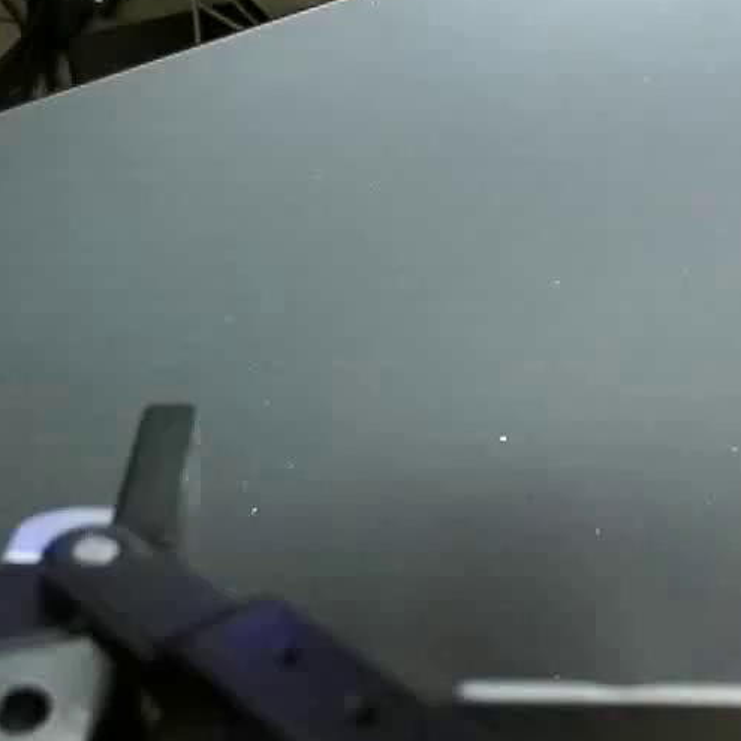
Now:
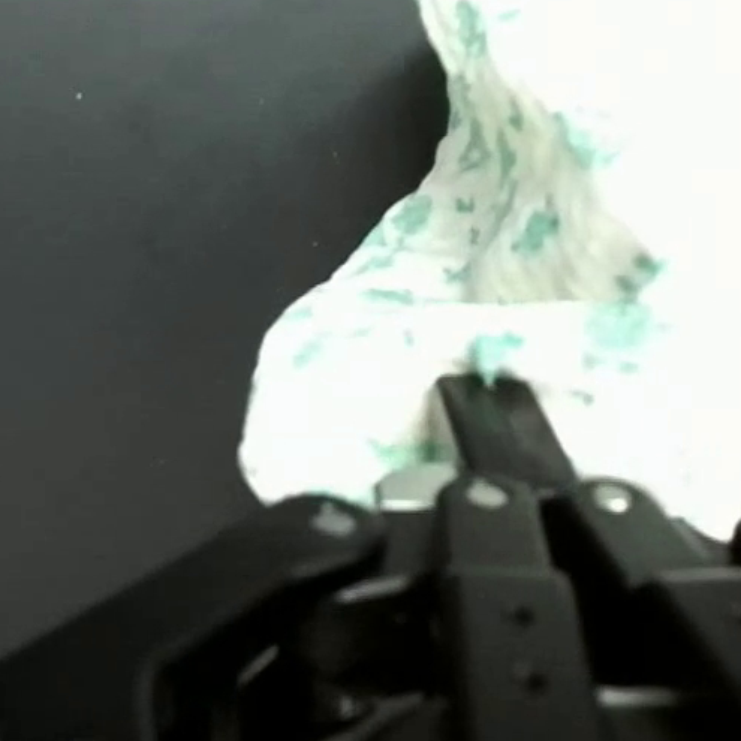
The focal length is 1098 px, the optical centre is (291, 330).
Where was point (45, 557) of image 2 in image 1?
out of view
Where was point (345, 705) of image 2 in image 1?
on the gripper
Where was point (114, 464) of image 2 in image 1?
out of view
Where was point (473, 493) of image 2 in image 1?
on the gripper
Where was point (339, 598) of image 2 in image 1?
on the gripper
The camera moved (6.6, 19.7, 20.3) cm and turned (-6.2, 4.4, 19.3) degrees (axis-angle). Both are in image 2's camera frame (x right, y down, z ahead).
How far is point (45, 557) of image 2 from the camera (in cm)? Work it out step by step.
Match in image 1: out of view, so can't triangulate
Estimated depth ≈ 38.6 cm
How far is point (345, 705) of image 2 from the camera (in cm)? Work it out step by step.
Match in image 1: it moves with the camera, so can't triangulate
Estimated depth ≈ 12.3 cm
